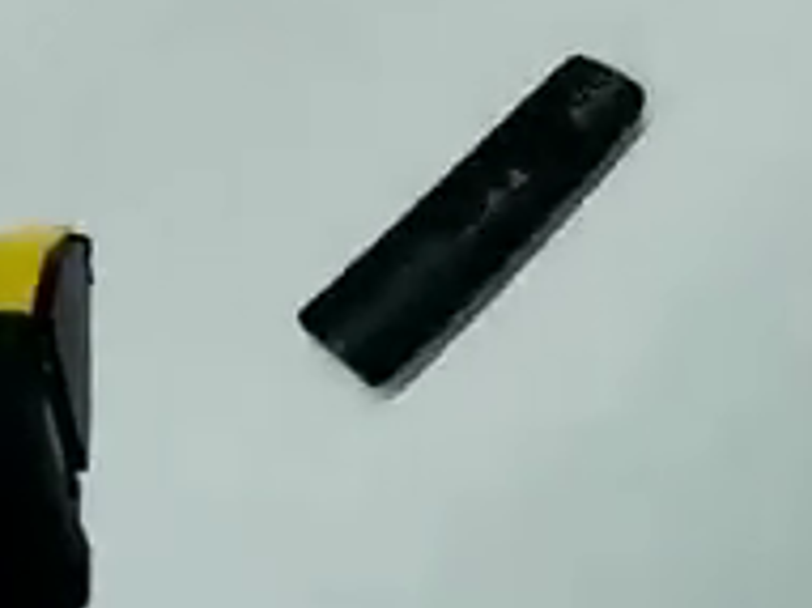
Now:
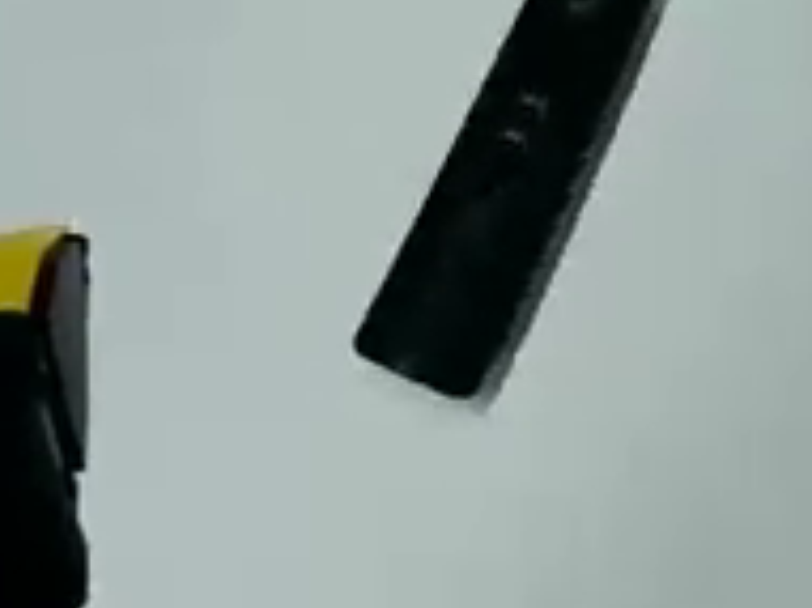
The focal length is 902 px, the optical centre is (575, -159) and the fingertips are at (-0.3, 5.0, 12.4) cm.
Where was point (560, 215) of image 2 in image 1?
[507, 261]
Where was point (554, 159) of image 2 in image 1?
[517, 220]
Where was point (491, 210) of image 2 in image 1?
[455, 244]
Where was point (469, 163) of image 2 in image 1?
[445, 204]
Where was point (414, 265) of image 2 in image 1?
[373, 267]
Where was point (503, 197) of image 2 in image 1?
[468, 237]
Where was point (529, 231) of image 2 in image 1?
[479, 267]
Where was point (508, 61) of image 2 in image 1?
[502, 137]
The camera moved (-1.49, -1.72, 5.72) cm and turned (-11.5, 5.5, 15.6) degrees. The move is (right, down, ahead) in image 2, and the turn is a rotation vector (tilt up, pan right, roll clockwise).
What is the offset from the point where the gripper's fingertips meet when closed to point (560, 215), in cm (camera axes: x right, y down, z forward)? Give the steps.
Same point in image 1: (507, 261)
Lens distortion: too large to triangulate
Depth ≈ 24.0 cm
Right of the camera ≈ -0.4 cm
Down from the camera ≈ 10.6 cm
Offset = (right, down, depth) - fingertips = (-0.4, 10.6, 24.0) - (-0.3, 5.0, 12.4) = (-0.1, 5.6, 11.6) cm
Between the fingers? no
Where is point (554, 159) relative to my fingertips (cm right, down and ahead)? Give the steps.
Same point in image 1: (517, 220)
Lens distortion: too large to triangulate
Depth ≈ 24.7 cm
Right of the camera ≈ -0.6 cm
Down from the camera ≈ 9.1 cm
Offset = (right, down, depth) - fingertips = (-0.6, 9.1, 24.7) - (-0.3, 5.0, 12.4) = (-0.3, 4.1, 12.3) cm
Between the fingers? no
